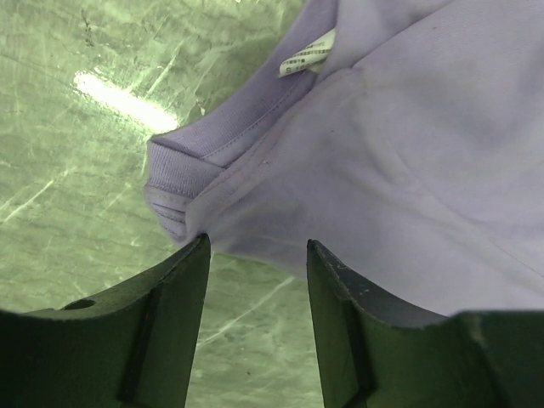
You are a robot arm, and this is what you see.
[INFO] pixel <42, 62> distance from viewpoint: 13 centimetres
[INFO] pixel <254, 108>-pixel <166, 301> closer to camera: pixel <166, 301>
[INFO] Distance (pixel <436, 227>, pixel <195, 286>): 13 centimetres
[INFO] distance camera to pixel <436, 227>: 18 centimetres
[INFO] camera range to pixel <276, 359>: 23 centimetres
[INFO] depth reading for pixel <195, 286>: 12 centimetres
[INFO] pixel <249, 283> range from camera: 20 centimetres
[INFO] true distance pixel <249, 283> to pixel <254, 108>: 10 centimetres
